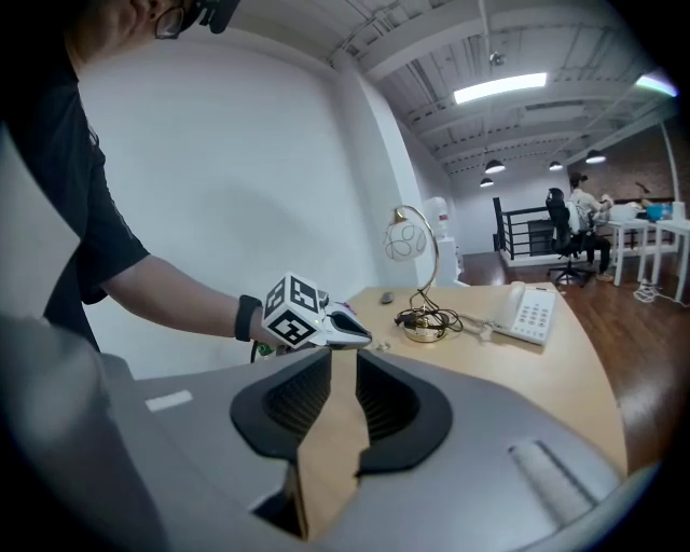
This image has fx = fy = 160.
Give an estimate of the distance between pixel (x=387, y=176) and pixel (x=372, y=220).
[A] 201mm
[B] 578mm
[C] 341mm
C
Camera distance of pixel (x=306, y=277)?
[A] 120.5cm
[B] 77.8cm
B
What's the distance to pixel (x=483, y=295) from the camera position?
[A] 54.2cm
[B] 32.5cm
A
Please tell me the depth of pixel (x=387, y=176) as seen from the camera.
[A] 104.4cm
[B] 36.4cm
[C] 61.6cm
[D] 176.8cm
A
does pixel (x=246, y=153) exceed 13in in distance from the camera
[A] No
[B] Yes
B
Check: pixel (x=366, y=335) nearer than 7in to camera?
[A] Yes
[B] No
B
